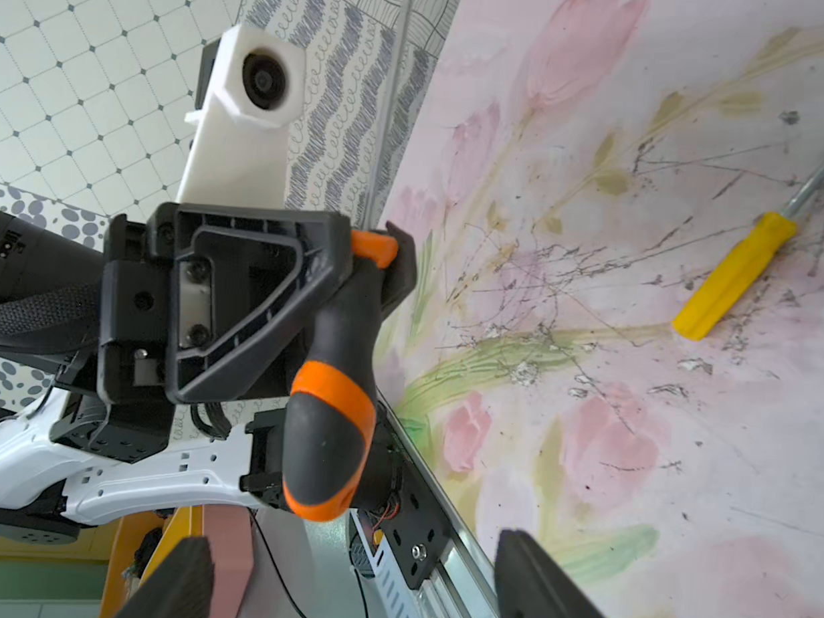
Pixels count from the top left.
<question>How far is the screwdriver near 744,264 beyond where the jaws currently end, along the gripper axis? Reply in plain English.</question>
<answer>Ignoring sideways offset, the screwdriver near 744,264 is ahead of the fingertips along the gripper's pointing direction by 14.8 centimetres.</answer>
<question>Could you tell me the side and height adjustment to line the gripper up with the screwdriver near 744,264? Reply in plain English.</question>
<answer>In the plane perpendicular to the gripper's axis, the tool must move to align with the screwdriver near 744,264 by 19.7 centimetres right and 0.3 centimetres up.</answer>
